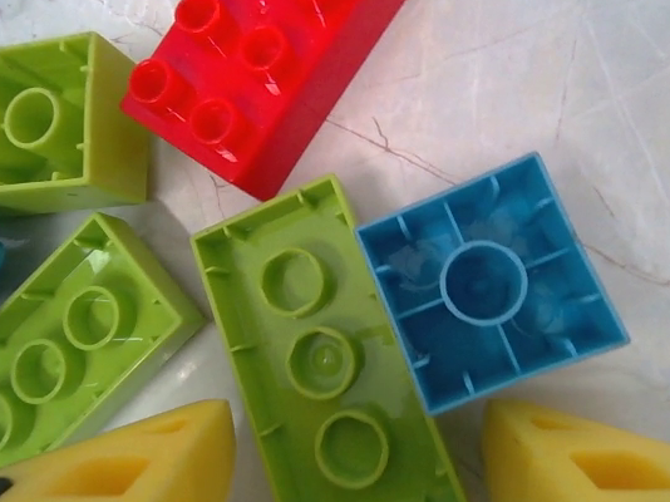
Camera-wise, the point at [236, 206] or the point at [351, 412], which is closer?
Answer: The point at [351, 412].
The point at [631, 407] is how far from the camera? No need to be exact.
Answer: About 9 cm.
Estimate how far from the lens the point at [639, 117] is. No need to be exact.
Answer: About 9 cm.
